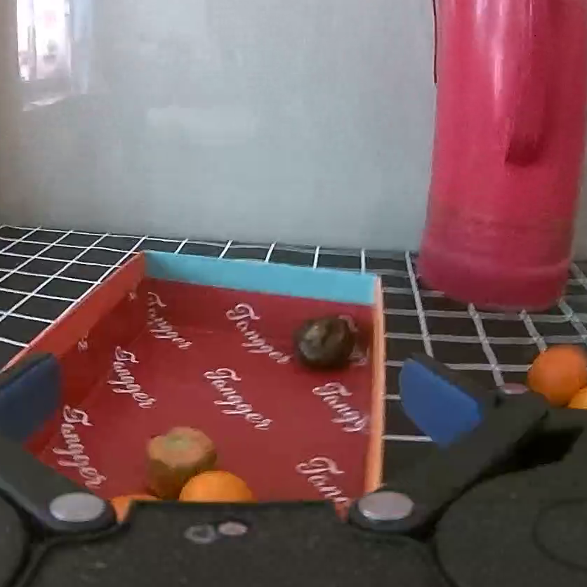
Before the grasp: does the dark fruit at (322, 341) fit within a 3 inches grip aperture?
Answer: yes
